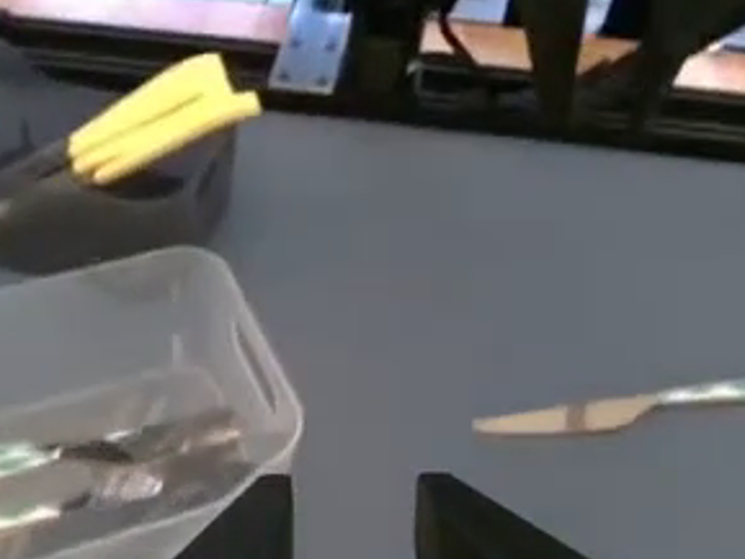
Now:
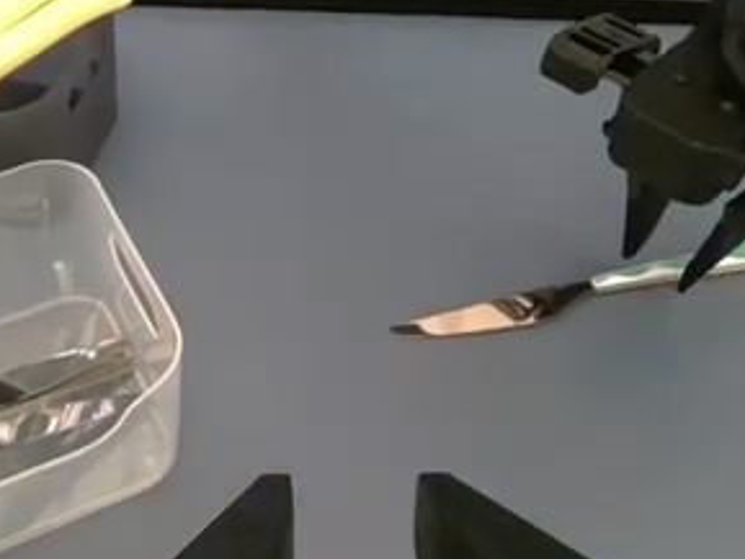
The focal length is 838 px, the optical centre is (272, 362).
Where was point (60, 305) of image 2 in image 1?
[173, 374]
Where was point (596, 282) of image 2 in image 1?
[664, 396]
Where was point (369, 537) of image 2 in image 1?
out of view
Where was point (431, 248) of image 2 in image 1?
[512, 351]
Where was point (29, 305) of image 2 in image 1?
[145, 372]
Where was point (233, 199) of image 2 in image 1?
[331, 291]
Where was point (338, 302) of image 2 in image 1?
[426, 394]
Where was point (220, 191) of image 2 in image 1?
[320, 283]
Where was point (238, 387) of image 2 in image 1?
[332, 464]
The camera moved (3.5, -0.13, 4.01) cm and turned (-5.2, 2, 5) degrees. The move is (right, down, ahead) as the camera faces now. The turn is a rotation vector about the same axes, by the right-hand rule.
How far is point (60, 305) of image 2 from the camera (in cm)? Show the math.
Match in image 1: (173, 374)
Lens distortion: small
With the camera's turn undone = (173, 374) rotated by (5.2, -2, -5) degrees = (141, 308)
Shift in x = 141 − 60 = 81 px
Pixels from centre = 141 − 272 = -131 px
Depth = (focal length × move right − pixels from centre × move ahead) / shift = (838 × 3.5 − (-131) × 4.01) / 81 = (2933 − (-525.31)) / 81 = 3458.31 / 81 = 42.7 cm
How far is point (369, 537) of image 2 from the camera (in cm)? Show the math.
Match in image 1: out of view, so can't triangulate
Depth by eye ≈ 35.1 cm
